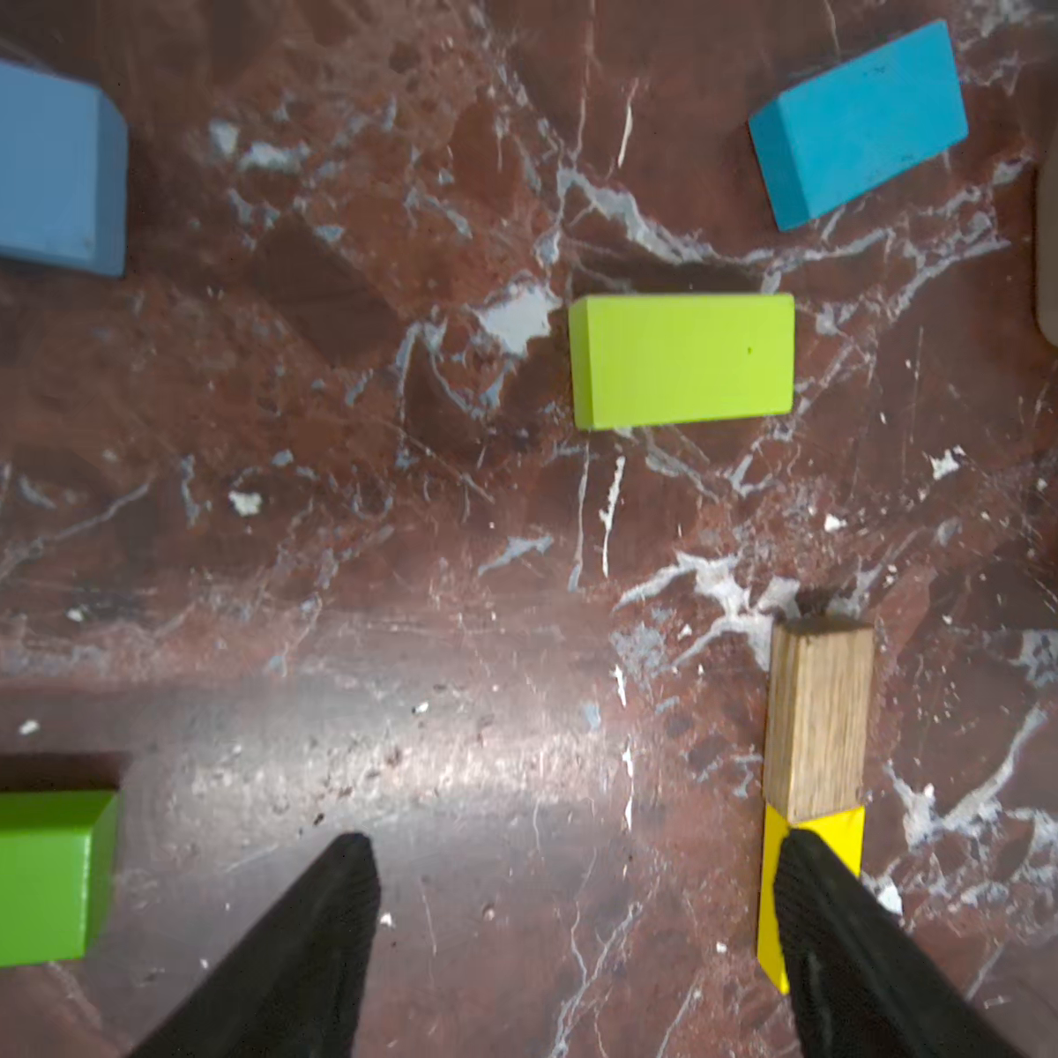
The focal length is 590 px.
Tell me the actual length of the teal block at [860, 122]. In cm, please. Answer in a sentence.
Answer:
The true length of the teal block at [860, 122], not its pixel size, is 6.4 cm.
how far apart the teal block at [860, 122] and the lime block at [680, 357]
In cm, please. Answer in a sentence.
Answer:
The teal block at [860, 122] and the lime block at [680, 357] sit about 8.1 cm from each other.
